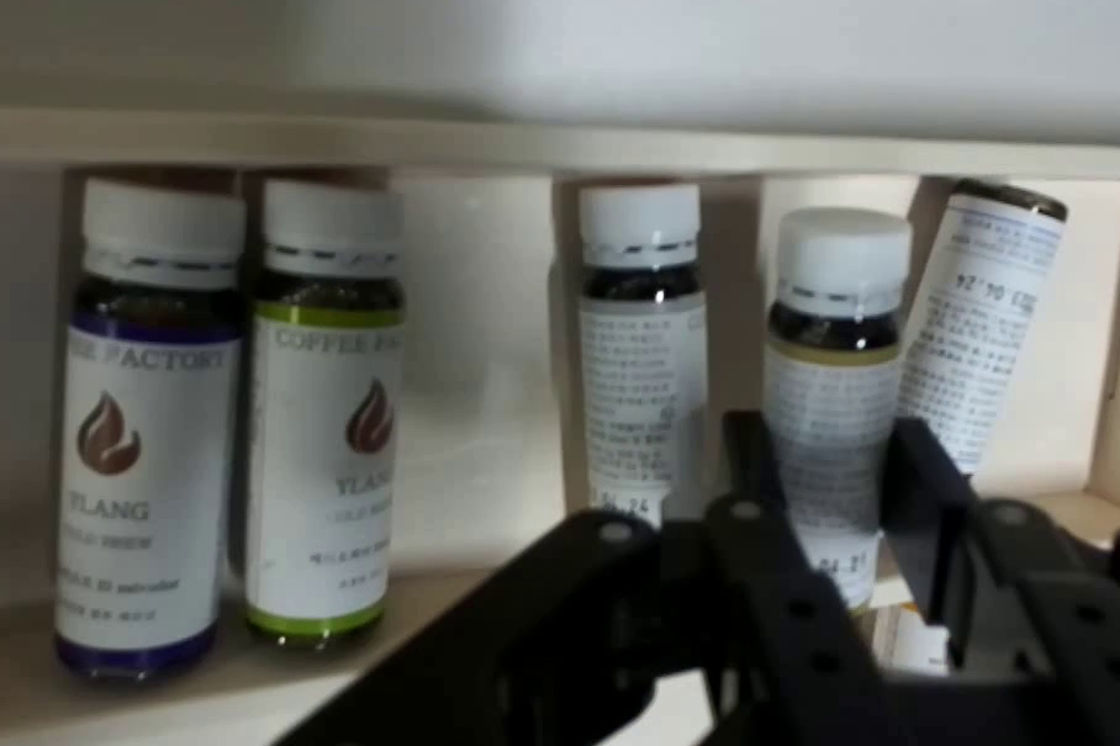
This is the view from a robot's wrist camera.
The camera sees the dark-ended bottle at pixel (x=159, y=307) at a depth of 5.3 in.
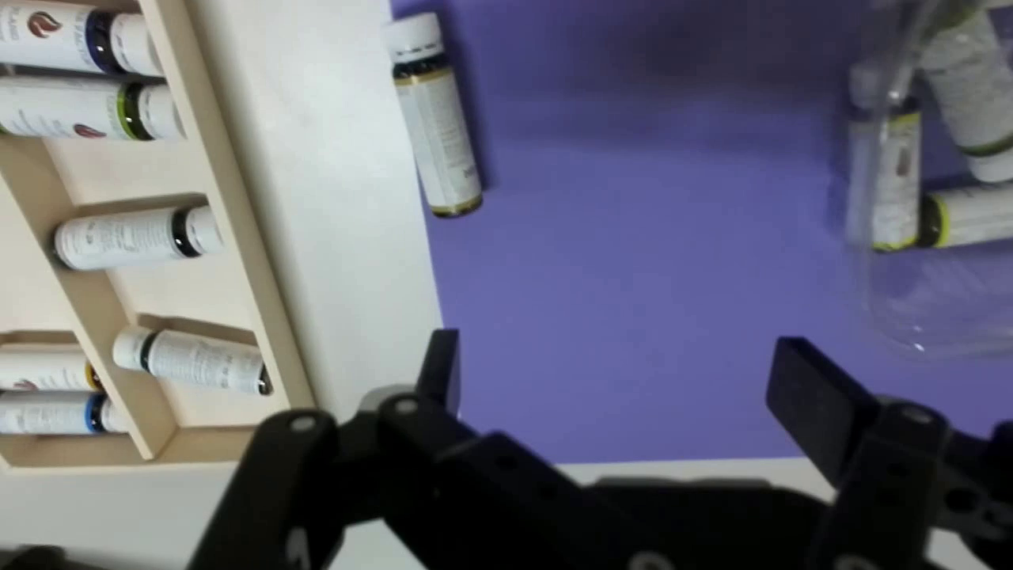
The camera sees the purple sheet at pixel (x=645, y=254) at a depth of 11.1 in.
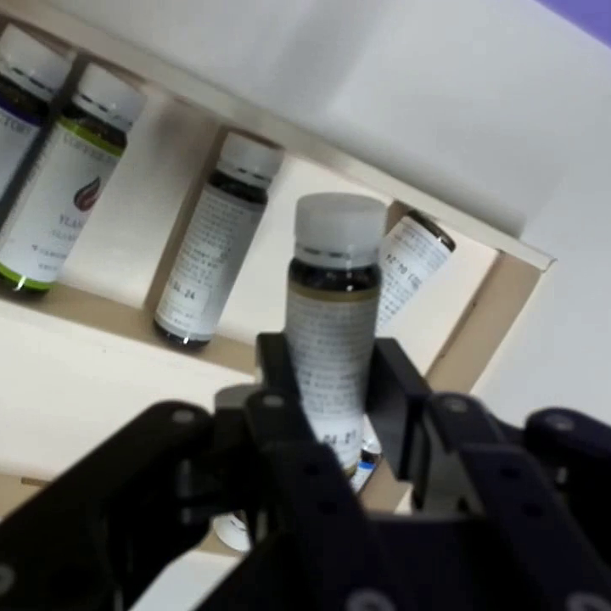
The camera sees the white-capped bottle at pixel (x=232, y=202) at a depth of 8.4 in.
